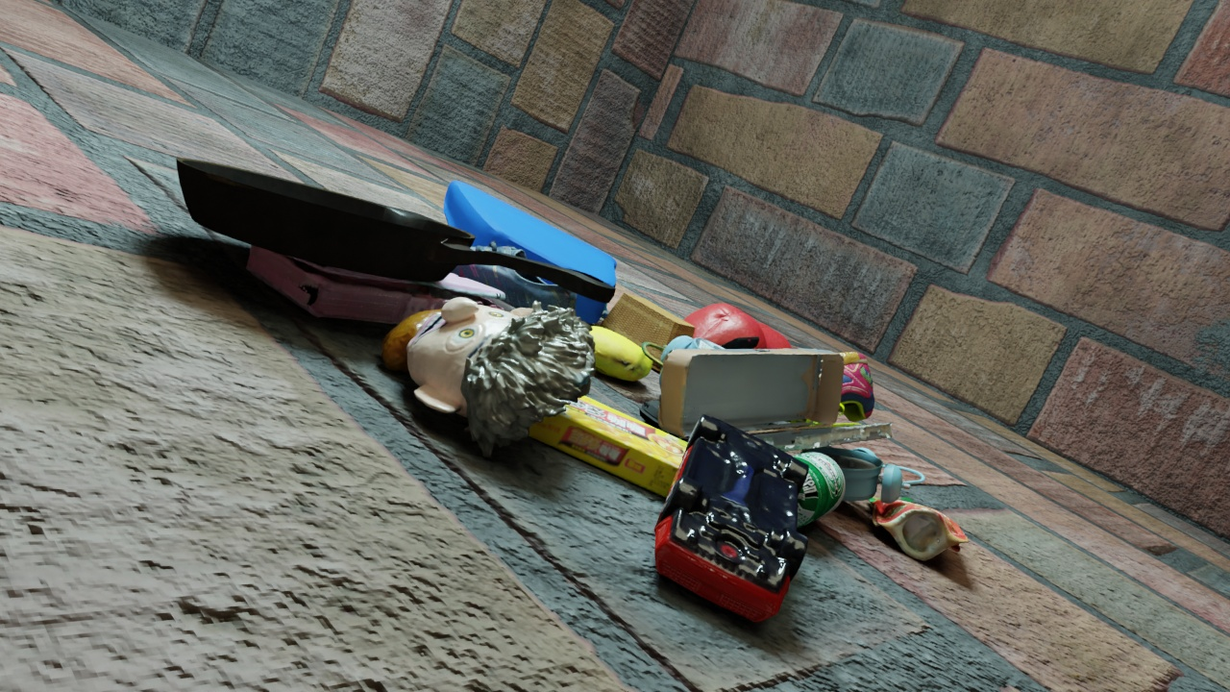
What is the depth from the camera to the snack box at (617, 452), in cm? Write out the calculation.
Edge pixels: (531, 426), (669, 490)
Physical size across the line of sight ~ 11.2 cm
Size in the image = sqrt((669 - 531)**2 + (490 - 426)**2) = 152 px
Focal length ~ 880 px
Distance = focal length * physical size / size in the image = 880 * 11.2 / 152 = 64.8 cm
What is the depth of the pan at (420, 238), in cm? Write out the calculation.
Edge pixels: (180, 191), (608, 301)
Physical size across the line of sight ~ 34.2 cm
Size in the image = sqrt((608 - 180)**2 + (301 - 191)**2) = 442 px
Distance = focal length * physical size / size in the image = 880 * 34.2 / 442 = 68.1 cm
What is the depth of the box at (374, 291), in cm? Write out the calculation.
Edge pixels: (247, 268), (502, 302)
Physical size across the line of sight ~ 22.2 cm
Size in the image = sqrt((502 - 247)**2 + (302 - 268)**2) = 257 px
Distance = focal length * physical size / size in the image = 880 * 22.2 / 257 = 76.0 cm
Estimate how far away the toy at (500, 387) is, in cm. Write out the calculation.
Edge pixels: (381, 357), (594, 357)
Physical size across the line of sight ~ 14.2 cm
Size in the image = 594 - 381 = 213 px
Distance = focal length * physical size / size in the image = 880 * 14.2 / 213 = 58.7 cm
